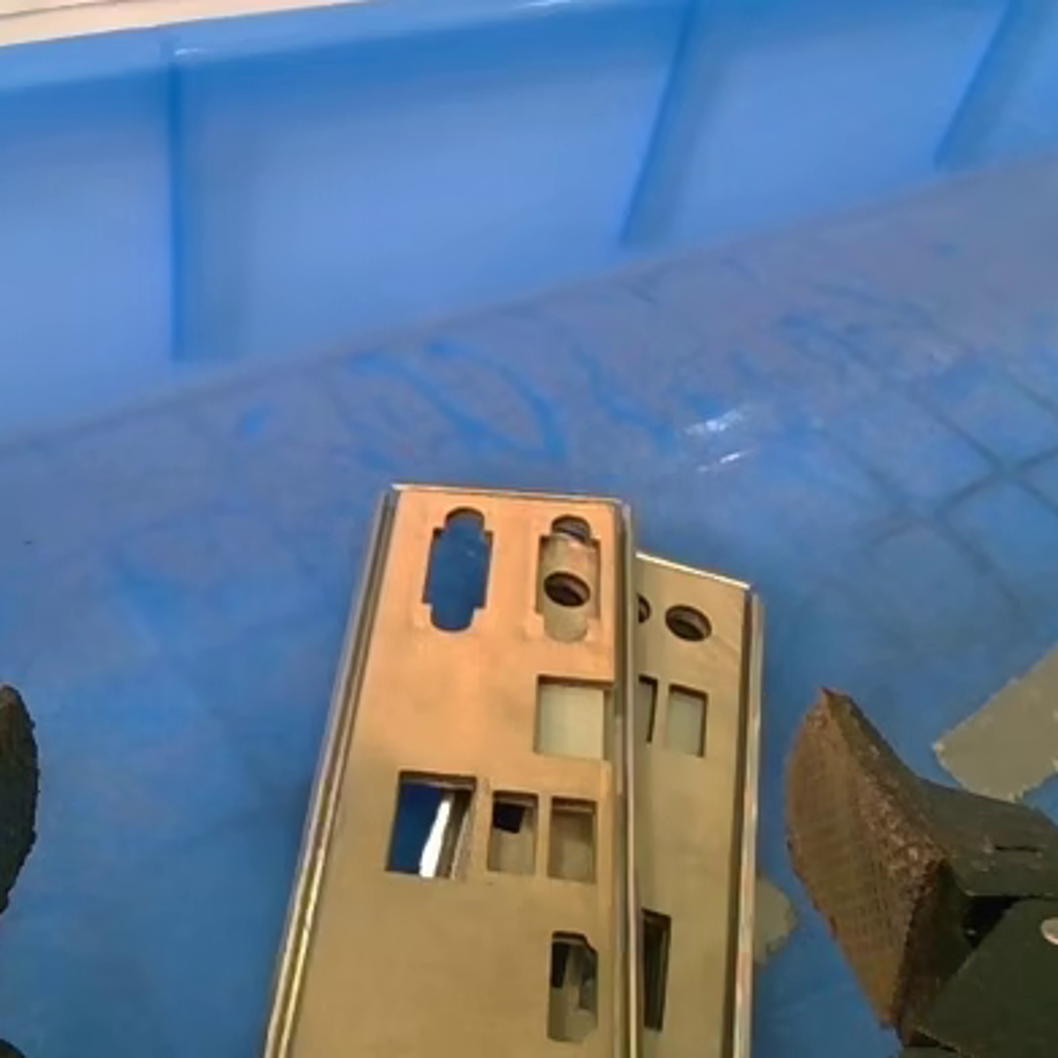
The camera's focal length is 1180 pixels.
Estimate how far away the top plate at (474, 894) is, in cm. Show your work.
Real size ≈ 5.2 cm
Opposite edges: (307, 847), (626, 850)
Size in pixels = √((626 - 307)² + (850 - 847)²) = 319 px
Depth = focal length · real size / size in pixels = 1180 · 5.2 / 319 = 19.2 cm
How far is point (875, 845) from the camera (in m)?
0.134
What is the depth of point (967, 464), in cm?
29.8
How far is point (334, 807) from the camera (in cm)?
19.7
